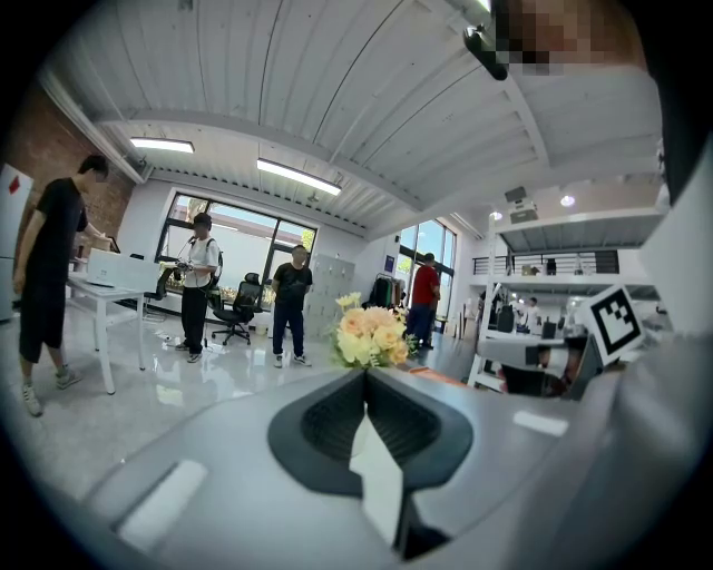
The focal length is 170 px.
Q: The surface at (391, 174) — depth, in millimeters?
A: That's 2115 millimeters.
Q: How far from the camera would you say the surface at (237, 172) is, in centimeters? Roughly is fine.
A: 231 centimeters.
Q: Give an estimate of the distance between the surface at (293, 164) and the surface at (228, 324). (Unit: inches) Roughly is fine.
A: That's roughly 120 inches.
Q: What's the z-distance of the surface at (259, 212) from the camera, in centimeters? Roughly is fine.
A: 331 centimeters from the camera.
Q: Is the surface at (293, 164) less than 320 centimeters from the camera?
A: yes
